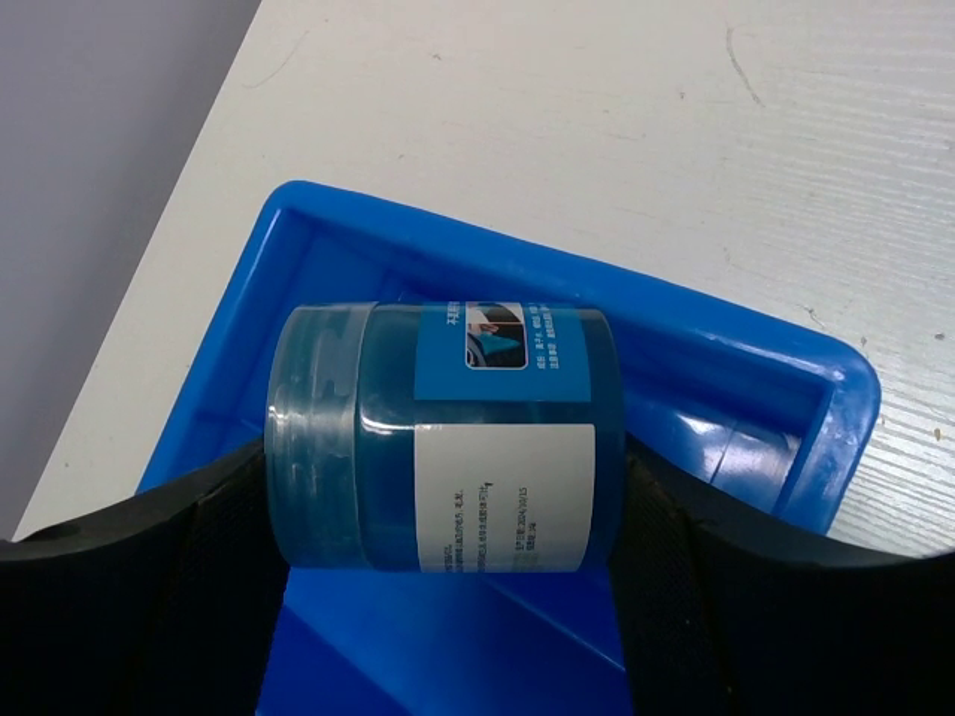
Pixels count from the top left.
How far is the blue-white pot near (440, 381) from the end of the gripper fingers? 0.044 meters
